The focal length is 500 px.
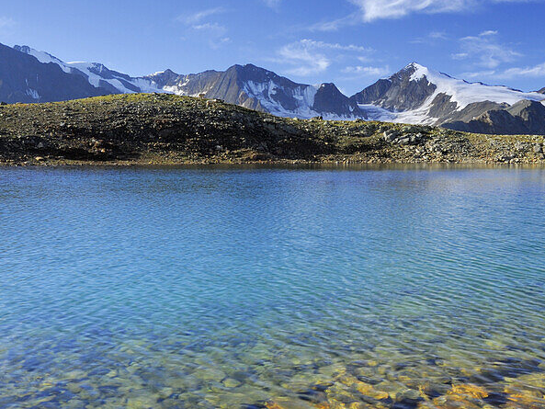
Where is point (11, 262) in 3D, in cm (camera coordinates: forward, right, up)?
(2167, -1095, -243)

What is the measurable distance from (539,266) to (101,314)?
56.3ft

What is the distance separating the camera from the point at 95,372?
11637 mm

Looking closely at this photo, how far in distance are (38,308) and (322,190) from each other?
38.1m

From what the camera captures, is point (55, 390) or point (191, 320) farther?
point (191, 320)

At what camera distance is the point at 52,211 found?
116ft

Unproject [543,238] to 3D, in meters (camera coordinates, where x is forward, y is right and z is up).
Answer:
(26.03, 14.65, -1.84)

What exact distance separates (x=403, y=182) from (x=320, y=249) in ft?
131

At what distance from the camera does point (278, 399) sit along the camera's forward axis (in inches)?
402

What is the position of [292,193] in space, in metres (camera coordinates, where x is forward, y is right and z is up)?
(48.64, 2.08, 1.09)

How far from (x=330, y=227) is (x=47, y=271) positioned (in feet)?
52.9

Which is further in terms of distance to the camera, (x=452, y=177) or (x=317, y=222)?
(x=452, y=177)

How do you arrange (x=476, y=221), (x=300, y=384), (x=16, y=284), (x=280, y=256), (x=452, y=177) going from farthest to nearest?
(x=452, y=177), (x=476, y=221), (x=280, y=256), (x=16, y=284), (x=300, y=384)

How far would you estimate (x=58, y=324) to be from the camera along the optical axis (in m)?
14.7

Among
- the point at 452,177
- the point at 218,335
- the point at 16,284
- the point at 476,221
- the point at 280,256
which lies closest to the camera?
the point at 218,335

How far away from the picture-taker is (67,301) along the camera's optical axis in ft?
54.7

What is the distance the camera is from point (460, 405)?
9685mm

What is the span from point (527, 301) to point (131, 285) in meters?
13.7

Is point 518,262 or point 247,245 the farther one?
point 247,245

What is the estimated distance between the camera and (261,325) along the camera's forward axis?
1444cm

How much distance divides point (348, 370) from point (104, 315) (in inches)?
312

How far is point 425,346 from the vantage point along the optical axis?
12.6 meters

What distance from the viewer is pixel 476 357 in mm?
11816
